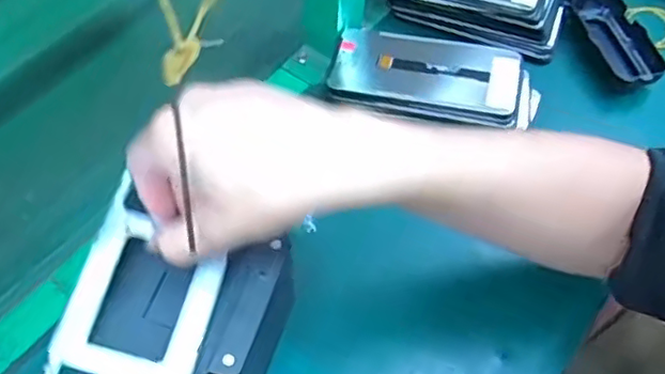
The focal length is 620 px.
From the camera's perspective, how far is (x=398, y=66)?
0.544 metres

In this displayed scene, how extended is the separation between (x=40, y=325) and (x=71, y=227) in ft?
0.281

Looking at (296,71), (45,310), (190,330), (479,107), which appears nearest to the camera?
(190,330)

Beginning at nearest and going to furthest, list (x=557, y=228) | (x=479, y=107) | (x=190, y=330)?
(x=190, y=330) → (x=557, y=228) → (x=479, y=107)

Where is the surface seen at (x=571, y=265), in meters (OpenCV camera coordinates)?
(0.155, 0.051, 0.410)

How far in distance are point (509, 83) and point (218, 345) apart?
329mm

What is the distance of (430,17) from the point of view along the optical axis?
0.612 m

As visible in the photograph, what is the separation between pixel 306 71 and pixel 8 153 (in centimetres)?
27.4

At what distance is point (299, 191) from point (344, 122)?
0.047 metres

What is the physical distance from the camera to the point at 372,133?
12.88 inches

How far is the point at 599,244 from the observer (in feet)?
1.289

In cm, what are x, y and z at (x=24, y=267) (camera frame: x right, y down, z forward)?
(-24.4, 6.3, 47.7)

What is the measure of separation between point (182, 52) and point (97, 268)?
0.151 m

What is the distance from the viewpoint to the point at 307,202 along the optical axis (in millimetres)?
305

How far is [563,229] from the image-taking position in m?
0.382

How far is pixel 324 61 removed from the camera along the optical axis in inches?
23.34

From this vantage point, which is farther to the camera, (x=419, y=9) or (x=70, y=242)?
(x=419, y=9)

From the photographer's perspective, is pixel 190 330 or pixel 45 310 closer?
pixel 190 330

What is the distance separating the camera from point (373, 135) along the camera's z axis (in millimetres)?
327

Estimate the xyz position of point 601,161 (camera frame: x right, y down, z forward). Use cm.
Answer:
(15.9, -1.5, 37.9)

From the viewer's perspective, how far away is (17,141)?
1.739 ft

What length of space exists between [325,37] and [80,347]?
372 mm

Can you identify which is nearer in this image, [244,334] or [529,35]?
[244,334]
